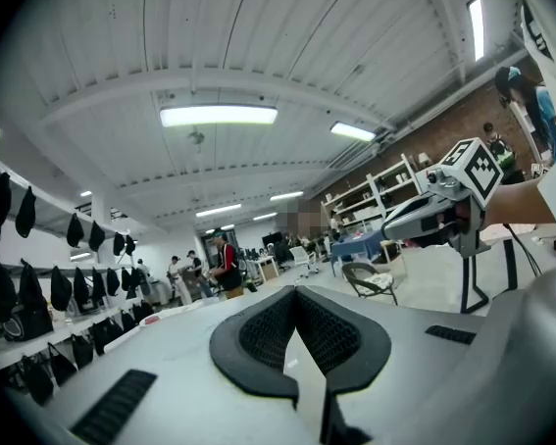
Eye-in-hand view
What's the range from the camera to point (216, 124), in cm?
174.8 centimeters from the camera.
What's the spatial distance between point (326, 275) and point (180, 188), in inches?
157.9 inches
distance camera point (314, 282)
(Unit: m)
The depth is 3.409 meters.
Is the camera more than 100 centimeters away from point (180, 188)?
yes
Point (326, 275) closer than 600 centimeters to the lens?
yes
